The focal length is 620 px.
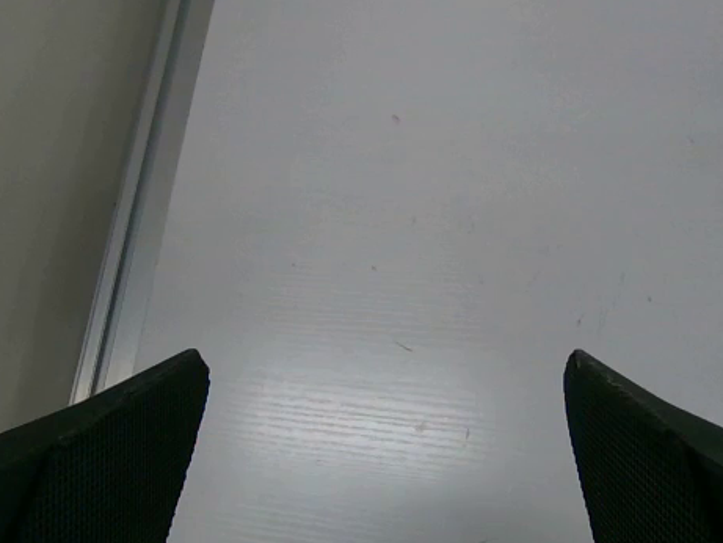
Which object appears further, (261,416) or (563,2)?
(563,2)

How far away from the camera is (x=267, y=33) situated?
484 millimetres

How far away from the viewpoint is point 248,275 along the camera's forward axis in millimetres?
422

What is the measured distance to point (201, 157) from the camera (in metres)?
0.454

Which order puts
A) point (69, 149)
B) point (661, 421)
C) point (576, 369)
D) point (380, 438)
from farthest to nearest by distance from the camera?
point (69, 149), point (380, 438), point (576, 369), point (661, 421)

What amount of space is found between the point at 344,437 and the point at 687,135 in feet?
1.048

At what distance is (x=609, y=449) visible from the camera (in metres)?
0.109

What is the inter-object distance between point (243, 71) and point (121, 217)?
142 millimetres

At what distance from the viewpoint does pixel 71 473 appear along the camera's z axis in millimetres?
91

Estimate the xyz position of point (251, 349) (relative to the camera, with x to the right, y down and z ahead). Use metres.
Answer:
(-0.071, 0.051, 0.406)

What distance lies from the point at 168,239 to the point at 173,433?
32.6 centimetres

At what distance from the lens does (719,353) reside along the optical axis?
0.377 metres

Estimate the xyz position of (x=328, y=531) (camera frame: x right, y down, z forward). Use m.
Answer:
(-0.019, 0.155, 0.366)

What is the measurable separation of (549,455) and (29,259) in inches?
13.97

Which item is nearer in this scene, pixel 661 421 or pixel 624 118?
pixel 661 421

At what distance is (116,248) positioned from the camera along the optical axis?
1.501ft

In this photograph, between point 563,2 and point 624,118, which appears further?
point 563,2

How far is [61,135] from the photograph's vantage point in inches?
17.45

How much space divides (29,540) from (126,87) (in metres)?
0.476

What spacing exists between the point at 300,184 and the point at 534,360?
7.89 inches

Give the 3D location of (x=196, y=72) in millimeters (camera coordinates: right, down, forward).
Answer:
(-125, -152, 485)

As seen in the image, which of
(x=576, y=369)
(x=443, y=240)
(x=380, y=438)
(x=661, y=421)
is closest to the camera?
(x=661, y=421)

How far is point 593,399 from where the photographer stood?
0.119 m
